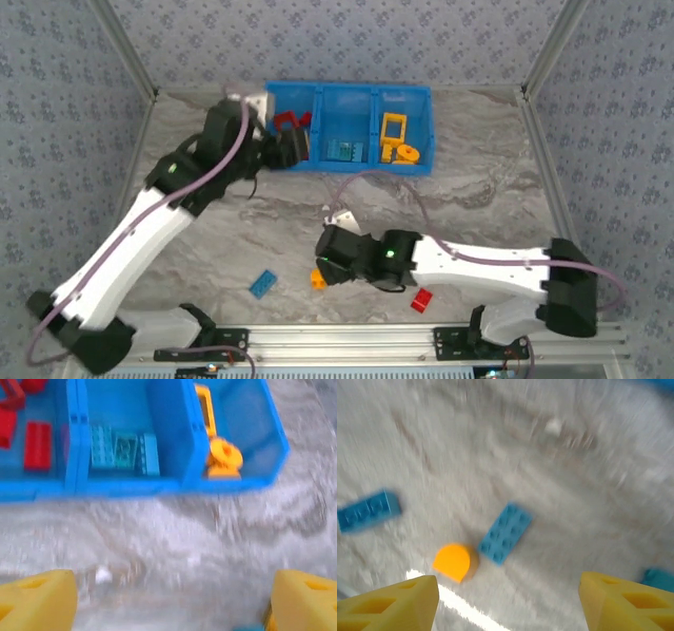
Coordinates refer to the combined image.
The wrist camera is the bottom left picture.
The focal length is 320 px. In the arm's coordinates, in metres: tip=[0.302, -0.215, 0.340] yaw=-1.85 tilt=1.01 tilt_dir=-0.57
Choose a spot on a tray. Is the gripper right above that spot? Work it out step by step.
Tray: at (73, 488)
Going straight down, the gripper lands at: (57, 624)
Gap right in the image ≈ -0.011 m, ignoring height (the point only appears right of the landing spot because of the viewpoint)
Gap up in the image ≈ 0.140 m
Image right, in the arm's axes = (cos(yaw), sin(yaw)) = (cos(-1.85), sin(-1.85)) = (-0.276, -0.961)
Image up, in the arm's axes = (-sin(yaw), cos(yaw)) = (0.961, -0.276)
Move = gap right × image right + gap up × image up = -0.011 × (-0.276, -0.961) + 0.140 × (0.961, -0.276) = (0.138, -0.028) m
New position = tip + move = (0.302, -0.215) + (0.138, -0.028) = (0.440, -0.243) m
Distance to move = √(0.138² + (-0.028)²) = 0.141 m
Lined up (within 0.02 m)? 0.141 ≥ 0.02, so no
